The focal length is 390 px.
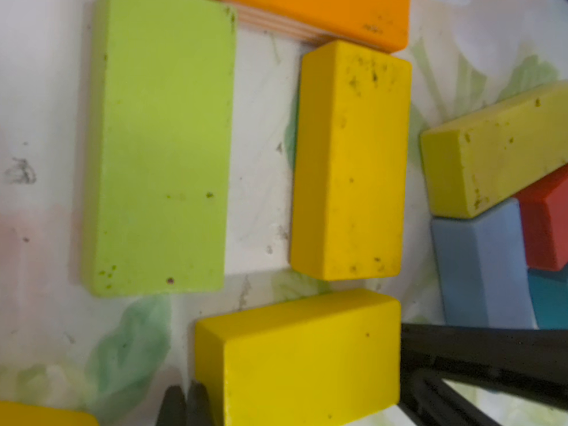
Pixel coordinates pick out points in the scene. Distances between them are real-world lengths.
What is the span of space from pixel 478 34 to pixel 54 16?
15.7 centimetres

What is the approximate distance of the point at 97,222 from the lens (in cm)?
7.0

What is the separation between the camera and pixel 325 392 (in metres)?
0.111

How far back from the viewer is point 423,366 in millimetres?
142

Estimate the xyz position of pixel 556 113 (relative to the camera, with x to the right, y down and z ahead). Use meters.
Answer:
(0.100, -0.037, 0.177)

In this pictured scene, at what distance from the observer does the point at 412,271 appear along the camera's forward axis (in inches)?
6.09

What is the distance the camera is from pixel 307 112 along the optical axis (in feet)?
0.370

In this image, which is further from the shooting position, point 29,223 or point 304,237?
point 304,237

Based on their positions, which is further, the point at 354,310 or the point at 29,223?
the point at 354,310

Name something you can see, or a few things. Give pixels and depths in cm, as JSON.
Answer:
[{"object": "green block", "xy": [157, 136], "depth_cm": 7.6}, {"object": "tilted yellow block", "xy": [300, 369], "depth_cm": 10.5}]

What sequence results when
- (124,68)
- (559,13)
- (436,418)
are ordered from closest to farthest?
(124,68)
(436,418)
(559,13)

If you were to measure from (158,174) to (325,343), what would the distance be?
62mm

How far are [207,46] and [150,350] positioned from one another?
69 millimetres

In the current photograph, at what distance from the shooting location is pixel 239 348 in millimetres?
93

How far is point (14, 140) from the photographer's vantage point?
7.0 cm

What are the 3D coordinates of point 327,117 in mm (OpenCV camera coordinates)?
(10, -24, 107)

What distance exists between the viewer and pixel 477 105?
0.565 ft

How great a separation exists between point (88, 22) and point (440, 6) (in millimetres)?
128
